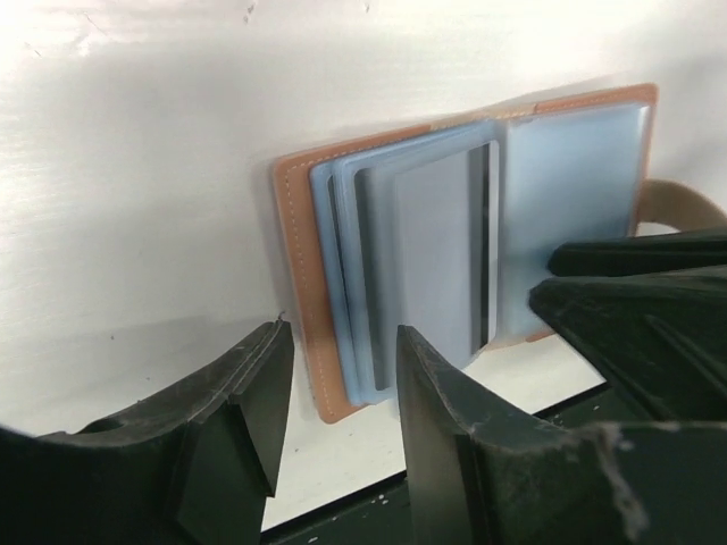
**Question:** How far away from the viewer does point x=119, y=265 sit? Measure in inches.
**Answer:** 5.6

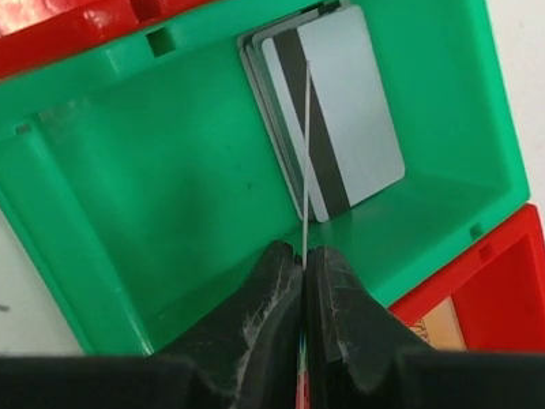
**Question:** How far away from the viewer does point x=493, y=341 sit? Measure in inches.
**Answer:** 11.6

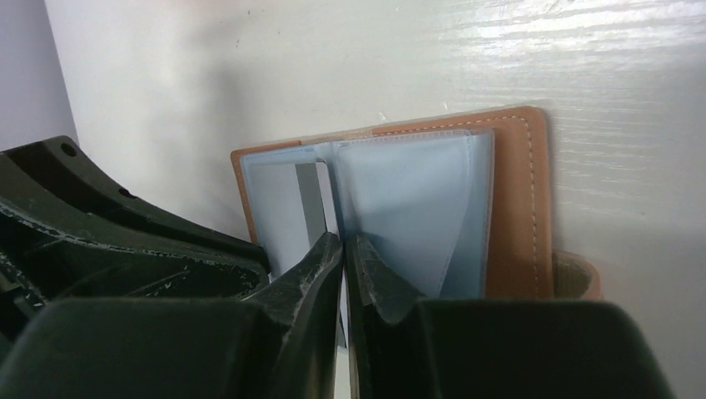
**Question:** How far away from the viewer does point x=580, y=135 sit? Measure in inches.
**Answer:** 3.6

